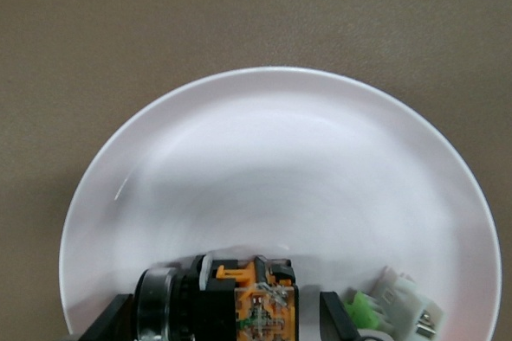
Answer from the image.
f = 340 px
does the pink plate seen at (281, 159) fall within 2 inches of gripper tips
Yes or no? Answer: no
I need to know whether the orange switch seen at (222, 312) is less than 3 inches from the hand's fingertips. Yes or no? Answer: yes
